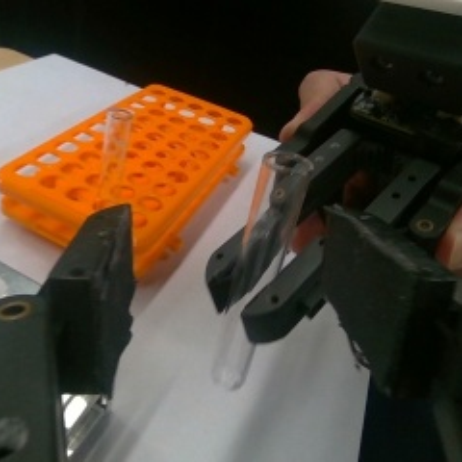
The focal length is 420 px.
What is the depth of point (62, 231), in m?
0.294
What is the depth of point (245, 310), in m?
0.131
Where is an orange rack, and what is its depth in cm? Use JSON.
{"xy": [187, 133], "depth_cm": 38.7}
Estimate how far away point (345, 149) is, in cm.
16.5
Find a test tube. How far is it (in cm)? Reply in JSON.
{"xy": [283, 174], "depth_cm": 12.0}
